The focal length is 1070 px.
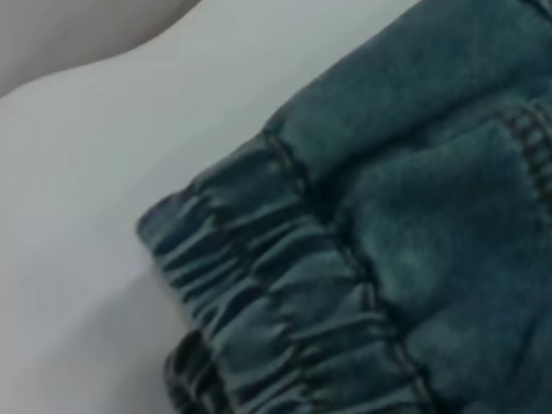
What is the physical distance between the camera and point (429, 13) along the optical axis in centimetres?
27.9

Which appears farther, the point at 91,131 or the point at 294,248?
the point at 91,131

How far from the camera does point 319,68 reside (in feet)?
1.078

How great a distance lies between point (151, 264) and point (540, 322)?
11.1 cm

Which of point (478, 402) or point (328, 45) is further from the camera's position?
point (328, 45)

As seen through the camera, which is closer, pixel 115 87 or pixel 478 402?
pixel 478 402

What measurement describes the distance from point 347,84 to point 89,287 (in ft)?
0.312

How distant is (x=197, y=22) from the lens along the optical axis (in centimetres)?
34.2

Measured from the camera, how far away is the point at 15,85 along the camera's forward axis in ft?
1.113

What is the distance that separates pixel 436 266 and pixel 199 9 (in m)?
0.137

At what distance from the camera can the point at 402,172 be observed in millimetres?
257

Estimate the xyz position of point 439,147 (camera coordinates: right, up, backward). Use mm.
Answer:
(39, 14, -259)

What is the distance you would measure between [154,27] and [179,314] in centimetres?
11.6

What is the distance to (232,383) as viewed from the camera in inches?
9.55

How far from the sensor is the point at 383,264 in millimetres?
250

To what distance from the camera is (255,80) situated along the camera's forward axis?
0.330 m

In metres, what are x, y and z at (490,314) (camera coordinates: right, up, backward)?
(0.048, -0.024, -0.246)

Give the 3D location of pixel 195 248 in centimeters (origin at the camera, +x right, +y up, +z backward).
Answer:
(-1.9, -1.0, -25.3)

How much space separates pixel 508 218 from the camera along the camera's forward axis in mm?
254

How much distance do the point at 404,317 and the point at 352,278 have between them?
0.047ft

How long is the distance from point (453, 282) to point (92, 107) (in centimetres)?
13.7
